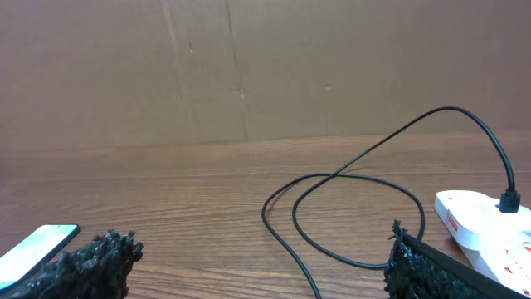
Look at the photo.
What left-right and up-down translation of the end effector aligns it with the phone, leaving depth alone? left: 32.7 centimetres, down: 22.1 centimetres
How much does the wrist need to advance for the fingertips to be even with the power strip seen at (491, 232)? 12.9 centimetres
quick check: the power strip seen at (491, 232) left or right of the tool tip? right
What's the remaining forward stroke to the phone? 21.0 centimetres
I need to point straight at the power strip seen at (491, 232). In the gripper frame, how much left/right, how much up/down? right: 21.9 centimetres, down: 10.9 centimetres
